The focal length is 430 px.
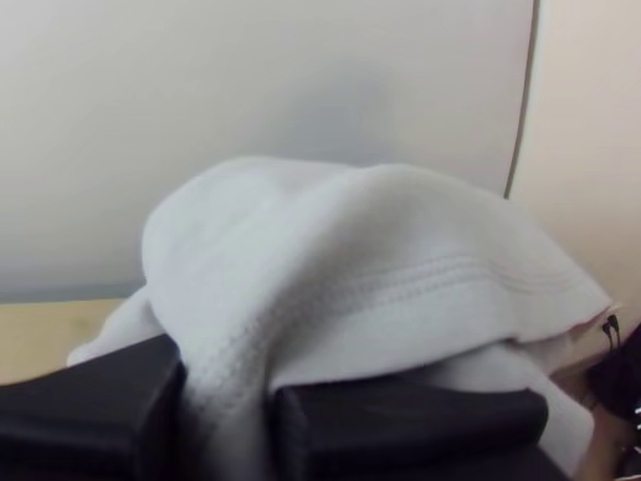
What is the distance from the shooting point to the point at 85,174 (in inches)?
17.40

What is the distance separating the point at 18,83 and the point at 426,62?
0.45 meters

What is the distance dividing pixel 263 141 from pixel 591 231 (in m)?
0.59

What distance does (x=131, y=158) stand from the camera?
44.2 centimetres

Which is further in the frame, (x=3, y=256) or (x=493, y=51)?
(x=3, y=256)

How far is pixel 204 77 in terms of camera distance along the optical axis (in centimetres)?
39.9

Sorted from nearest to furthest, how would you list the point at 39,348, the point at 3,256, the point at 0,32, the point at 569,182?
1. the point at 0,32
2. the point at 39,348
3. the point at 3,256
4. the point at 569,182

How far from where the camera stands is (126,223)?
0.50 metres

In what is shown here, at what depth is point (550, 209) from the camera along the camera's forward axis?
2.007ft

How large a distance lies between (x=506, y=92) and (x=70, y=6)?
19.70 inches

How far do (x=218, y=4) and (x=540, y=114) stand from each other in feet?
1.38

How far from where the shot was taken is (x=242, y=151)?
1.533 feet

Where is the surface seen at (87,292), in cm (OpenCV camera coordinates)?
(-34.5, 8.3, 56.9)

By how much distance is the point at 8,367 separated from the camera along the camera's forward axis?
1.351ft

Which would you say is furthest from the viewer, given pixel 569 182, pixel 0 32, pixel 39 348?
pixel 569 182

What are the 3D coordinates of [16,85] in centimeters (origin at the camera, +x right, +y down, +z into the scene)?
(-31.5, -16.8, 34.7)

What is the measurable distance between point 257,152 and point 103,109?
0.18 meters

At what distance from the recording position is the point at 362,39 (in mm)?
405

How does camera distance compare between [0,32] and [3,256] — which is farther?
[3,256]

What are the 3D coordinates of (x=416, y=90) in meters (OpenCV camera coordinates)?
(0.115, -0.166, 0.456)

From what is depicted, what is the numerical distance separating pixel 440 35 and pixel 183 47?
0.897 ft

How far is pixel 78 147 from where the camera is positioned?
0.42 metres
